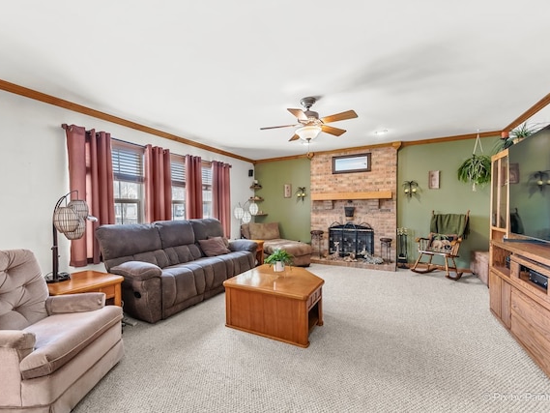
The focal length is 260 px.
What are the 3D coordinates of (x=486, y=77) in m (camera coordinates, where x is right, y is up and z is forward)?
(2.01, 1.23, 2.61)

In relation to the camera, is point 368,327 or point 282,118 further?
point 282,118

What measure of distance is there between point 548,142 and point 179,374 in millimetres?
3333

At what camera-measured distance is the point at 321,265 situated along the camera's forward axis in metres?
5.44

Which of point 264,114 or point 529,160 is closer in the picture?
point 529,160

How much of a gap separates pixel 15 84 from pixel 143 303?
2.49 m

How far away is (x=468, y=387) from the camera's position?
1832 mm

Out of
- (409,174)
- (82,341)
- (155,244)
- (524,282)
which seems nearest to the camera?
(82,341)

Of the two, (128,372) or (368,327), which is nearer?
(128,372)

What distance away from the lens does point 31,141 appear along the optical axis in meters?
2.64

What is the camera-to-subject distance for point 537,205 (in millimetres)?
2315

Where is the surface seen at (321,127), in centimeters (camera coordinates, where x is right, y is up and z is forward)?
(53, 92, 309)

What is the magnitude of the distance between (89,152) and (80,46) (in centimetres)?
153

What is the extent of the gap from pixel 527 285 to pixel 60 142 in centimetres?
474

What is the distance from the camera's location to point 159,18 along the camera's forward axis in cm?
167

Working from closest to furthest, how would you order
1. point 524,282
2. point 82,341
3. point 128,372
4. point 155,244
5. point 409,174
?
point 82,341, point 128,372, point 524,282, point 155,244, point 409,174

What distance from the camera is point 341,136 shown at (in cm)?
473

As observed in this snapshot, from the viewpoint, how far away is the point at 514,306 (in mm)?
2451

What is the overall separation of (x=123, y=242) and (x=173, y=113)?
1732mm

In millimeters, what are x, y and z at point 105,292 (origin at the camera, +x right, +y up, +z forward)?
(-1598, -811, 2425)

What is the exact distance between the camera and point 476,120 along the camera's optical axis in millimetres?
3943

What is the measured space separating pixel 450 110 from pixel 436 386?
320 centimetres

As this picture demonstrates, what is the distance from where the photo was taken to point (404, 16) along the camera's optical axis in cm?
173
